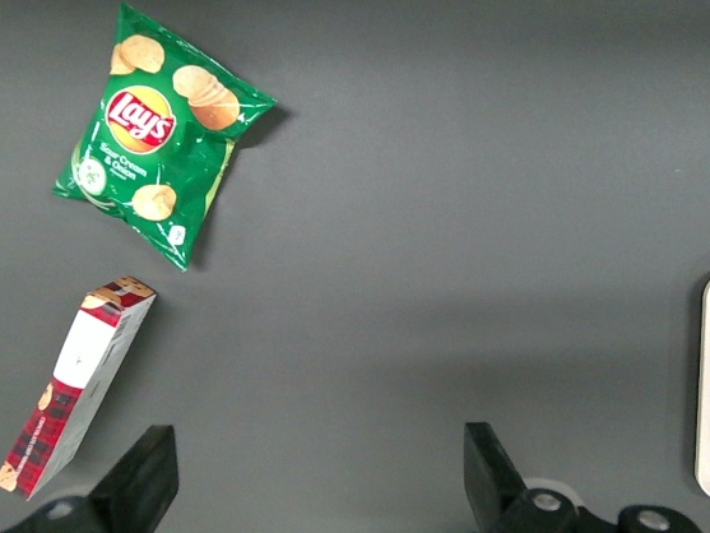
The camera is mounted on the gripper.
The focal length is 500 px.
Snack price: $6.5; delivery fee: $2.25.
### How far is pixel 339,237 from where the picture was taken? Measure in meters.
0.541 meters.

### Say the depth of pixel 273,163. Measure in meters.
0.533 meters.

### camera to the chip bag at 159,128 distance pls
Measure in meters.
0.459 meters.

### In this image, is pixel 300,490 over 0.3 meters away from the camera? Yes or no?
Yes.

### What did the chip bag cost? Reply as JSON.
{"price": null, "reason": "can't tell from the photo"}

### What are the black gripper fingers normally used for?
They are normally used for grasping and holding objects.

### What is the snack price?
The snack price is $6.5.

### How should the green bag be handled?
Grip it gently so the contents don't get crushed.

